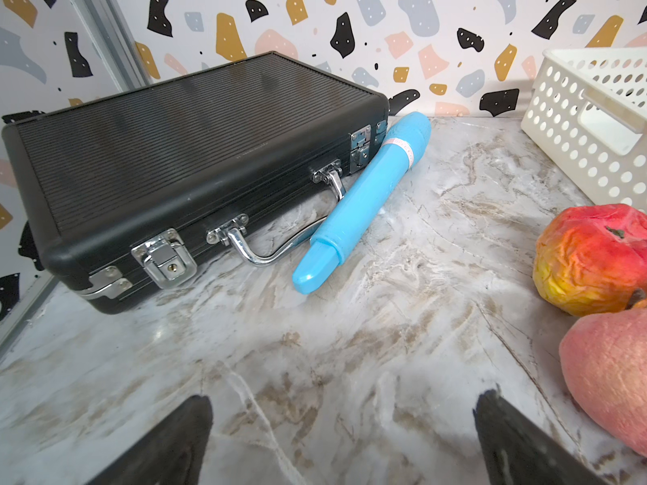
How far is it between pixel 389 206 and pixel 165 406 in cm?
22.4

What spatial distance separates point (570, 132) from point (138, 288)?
0.42 metres

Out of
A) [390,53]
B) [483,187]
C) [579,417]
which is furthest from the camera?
[390,53]

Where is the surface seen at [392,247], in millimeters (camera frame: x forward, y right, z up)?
(232, 60, -5)

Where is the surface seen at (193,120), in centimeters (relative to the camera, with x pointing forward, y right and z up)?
(25.4, -11.3, 10.0)

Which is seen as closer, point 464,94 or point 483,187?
point 483,187

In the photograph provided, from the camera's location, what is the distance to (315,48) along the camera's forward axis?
1.229 ft

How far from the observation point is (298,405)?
0.16m

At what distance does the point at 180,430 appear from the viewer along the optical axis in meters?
0.08

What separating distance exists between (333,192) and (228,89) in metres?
0.15

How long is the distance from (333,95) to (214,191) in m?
0.16

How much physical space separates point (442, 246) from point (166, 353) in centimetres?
22.2

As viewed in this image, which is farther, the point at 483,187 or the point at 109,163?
the point at 483,187

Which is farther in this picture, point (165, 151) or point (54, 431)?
point (165, 151)

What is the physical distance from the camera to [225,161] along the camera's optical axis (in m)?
0.21

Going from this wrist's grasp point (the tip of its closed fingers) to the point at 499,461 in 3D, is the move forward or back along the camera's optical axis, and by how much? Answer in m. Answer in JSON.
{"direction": "back", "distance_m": 0.017}

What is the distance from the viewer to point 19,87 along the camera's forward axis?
29.3 centimetres

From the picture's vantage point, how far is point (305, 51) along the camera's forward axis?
0.38 meters

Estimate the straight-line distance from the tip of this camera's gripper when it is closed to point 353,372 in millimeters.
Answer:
81

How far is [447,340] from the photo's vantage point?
0.18m

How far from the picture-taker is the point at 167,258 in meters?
0.19

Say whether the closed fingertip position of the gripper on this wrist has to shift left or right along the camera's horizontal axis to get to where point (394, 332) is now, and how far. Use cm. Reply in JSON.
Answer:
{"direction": "right", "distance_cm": 4.2}

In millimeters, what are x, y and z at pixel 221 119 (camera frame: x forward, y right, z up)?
(252, -89, 101)

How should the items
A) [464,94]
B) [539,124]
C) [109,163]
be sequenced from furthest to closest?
1. [464,94]
2. [539,124]
3. [109,163]

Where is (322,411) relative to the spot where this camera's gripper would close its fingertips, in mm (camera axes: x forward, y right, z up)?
(64, -8, -39)

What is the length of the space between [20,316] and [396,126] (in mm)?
341

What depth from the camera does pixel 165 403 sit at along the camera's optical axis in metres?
0.17
